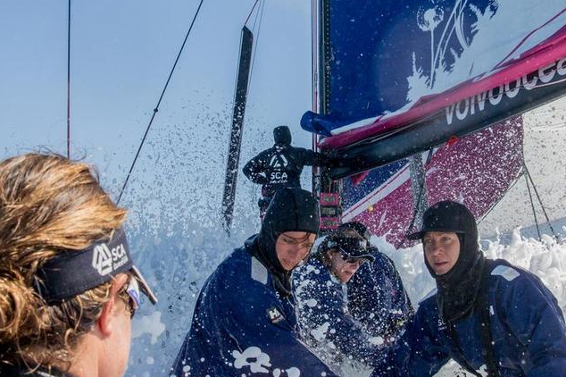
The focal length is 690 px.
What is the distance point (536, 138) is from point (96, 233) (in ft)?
26.1

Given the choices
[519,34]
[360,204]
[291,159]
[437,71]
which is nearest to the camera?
[519,34]

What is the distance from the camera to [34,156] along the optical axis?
888mm

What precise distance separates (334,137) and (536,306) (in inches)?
92.6

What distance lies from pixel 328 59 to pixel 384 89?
0.83 m

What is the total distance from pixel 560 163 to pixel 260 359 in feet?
23.1

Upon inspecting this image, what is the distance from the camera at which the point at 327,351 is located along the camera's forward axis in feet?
11.8

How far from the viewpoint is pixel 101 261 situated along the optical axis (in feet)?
2.73

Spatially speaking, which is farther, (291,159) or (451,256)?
(291,159)

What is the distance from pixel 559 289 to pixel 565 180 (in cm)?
562

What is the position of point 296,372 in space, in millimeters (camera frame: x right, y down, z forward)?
(53, 700, 2599)

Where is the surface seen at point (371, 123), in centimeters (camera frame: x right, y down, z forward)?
(54, -39, 417)

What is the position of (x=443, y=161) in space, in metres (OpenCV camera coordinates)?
(1.44, -0.24, 6.12)

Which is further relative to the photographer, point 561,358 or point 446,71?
point 446,71

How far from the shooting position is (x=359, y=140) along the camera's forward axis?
4247 millimetres

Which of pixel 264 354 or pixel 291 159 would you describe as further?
pixel 291 159

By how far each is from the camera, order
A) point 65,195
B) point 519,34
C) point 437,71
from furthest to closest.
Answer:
point 437,71 > point 519,34 > point 65,195

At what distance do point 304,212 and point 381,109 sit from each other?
181 centimetres

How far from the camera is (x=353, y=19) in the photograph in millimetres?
4869

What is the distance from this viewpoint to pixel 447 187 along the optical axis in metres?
6.59

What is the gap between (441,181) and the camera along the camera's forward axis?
6324 millimetres

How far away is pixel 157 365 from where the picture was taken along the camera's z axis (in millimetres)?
4316

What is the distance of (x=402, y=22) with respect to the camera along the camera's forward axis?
168 inches
